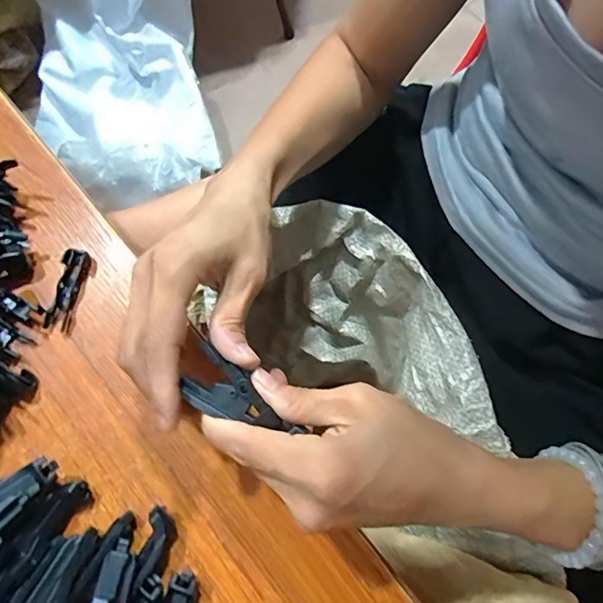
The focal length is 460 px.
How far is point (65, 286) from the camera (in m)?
0.294
